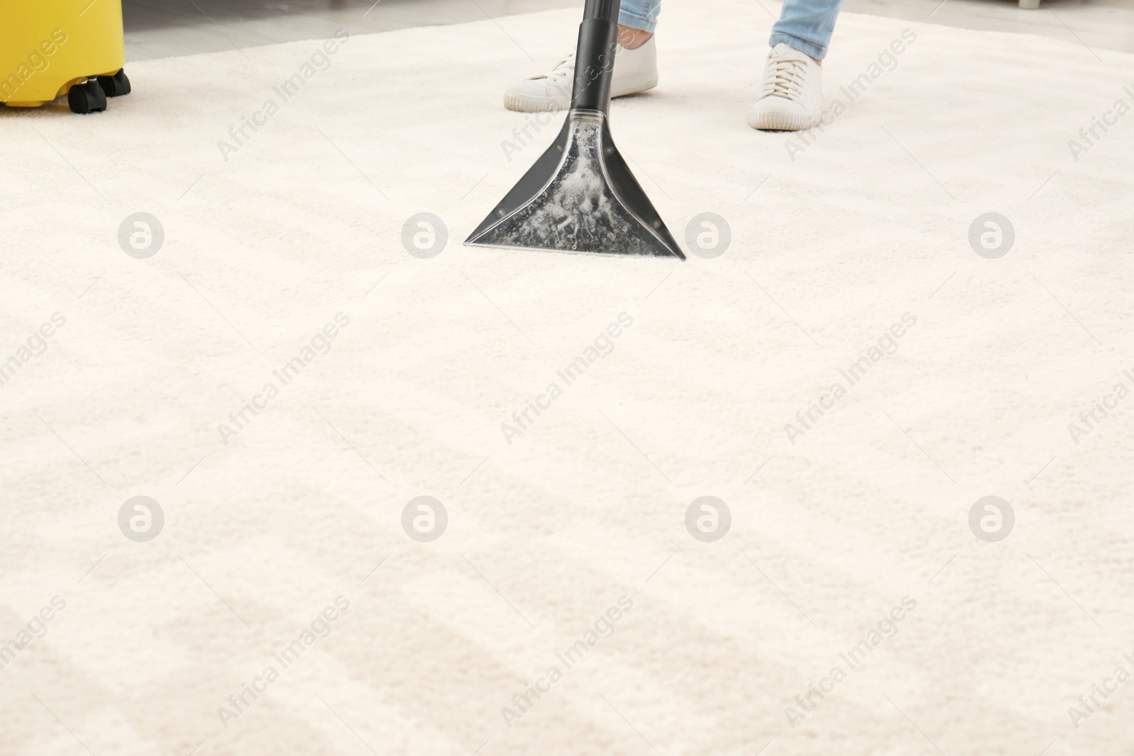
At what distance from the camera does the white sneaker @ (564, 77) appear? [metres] 2.63 meters
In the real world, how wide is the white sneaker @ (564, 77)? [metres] 0.09 meters
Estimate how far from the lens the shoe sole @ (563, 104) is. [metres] 2.63 meters
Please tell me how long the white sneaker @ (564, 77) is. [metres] 0.25 meters
